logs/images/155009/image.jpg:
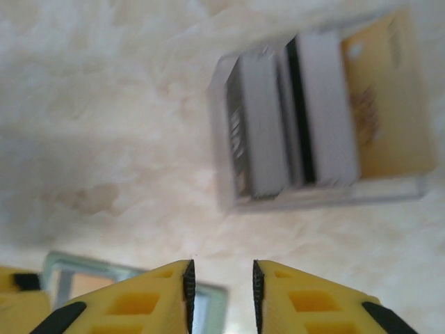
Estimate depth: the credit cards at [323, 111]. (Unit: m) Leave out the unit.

0.147

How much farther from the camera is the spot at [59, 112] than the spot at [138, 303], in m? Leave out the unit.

0.177

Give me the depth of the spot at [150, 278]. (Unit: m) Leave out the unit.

0.076

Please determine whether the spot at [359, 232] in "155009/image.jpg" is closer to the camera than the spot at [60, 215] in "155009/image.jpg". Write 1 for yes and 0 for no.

1

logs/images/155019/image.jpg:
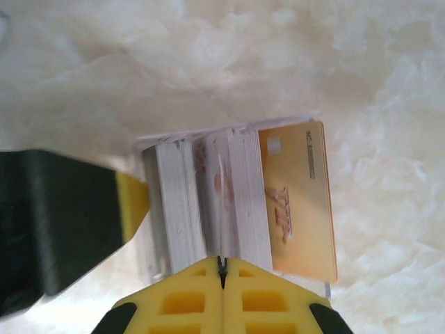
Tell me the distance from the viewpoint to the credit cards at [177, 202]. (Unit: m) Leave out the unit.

0.147

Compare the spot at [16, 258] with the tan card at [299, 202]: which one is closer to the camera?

spot at [16, 258]

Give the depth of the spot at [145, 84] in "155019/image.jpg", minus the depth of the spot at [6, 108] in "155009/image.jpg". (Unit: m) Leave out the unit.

-0.057

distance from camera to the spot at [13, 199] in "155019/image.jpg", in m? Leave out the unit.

0.103

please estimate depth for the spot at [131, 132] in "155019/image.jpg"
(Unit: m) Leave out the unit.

0.201

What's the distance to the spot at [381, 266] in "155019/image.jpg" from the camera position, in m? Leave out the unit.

0.218

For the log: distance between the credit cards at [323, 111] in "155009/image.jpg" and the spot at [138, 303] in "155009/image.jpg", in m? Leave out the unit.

0.127

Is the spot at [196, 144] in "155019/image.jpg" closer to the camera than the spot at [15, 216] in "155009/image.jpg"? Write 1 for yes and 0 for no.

1

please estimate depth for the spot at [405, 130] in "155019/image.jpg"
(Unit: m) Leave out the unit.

0.215

